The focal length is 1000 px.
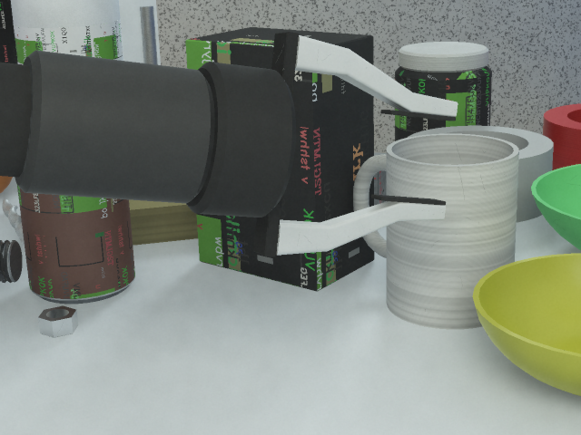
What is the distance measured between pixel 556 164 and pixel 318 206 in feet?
0.98

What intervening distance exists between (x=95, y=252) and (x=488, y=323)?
0.25m

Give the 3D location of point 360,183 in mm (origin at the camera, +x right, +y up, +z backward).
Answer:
(43, 21, -612)

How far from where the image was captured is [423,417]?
1.527 feet

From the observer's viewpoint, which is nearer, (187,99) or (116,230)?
(187,99)

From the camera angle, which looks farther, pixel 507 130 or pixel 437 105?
pixel 507 130

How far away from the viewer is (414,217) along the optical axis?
0.50 m

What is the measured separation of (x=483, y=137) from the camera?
585mm

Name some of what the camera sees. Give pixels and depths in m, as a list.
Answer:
- nut [58,321]: 0.560 m

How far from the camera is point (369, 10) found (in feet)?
12.13

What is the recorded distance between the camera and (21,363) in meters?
0.53

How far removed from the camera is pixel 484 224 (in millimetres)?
539

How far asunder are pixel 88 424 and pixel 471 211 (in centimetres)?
22.6

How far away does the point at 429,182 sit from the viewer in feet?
1.75

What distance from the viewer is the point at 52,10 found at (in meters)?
0.69

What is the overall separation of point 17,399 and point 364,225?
19.2cm

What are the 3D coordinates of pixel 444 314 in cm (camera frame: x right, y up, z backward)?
(8.5, -5.4, -55.4)
